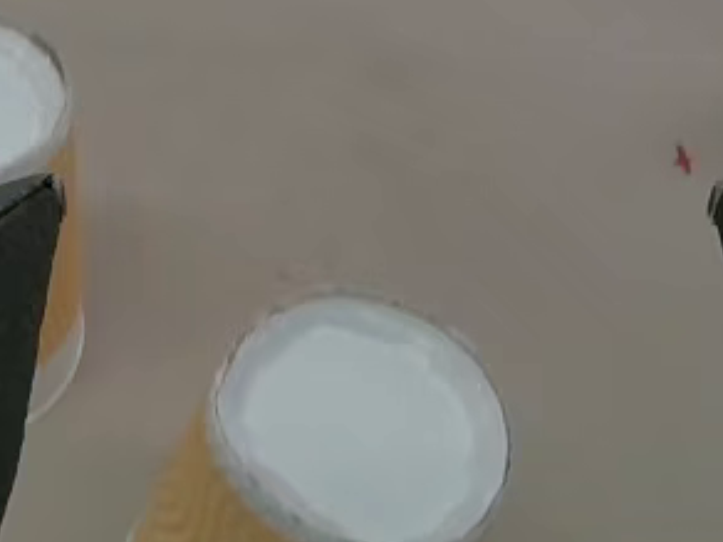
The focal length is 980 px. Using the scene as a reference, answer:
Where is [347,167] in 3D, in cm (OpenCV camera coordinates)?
(-0.5, -3.4, 32.1)

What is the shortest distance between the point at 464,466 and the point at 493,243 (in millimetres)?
158

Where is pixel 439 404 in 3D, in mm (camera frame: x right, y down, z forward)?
(13, 22, 172)

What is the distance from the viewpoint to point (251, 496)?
0.15 m

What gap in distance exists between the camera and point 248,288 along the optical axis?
0.919 feet

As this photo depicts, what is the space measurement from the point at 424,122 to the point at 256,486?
0.21m

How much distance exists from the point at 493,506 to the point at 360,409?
2.6 centimetres

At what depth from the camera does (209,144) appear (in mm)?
311

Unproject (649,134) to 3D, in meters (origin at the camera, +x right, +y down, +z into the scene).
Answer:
(0.109, -0.052, 0.375)

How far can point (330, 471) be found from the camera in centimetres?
15.8

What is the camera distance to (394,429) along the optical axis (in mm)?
166

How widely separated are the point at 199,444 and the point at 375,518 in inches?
1.25

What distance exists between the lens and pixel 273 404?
6.38 inches

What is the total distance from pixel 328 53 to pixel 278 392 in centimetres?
21.6

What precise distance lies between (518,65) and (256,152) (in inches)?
4.93

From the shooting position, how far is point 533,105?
14.50 inches

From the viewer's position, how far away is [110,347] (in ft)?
0.84

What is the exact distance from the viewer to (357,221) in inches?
12.10
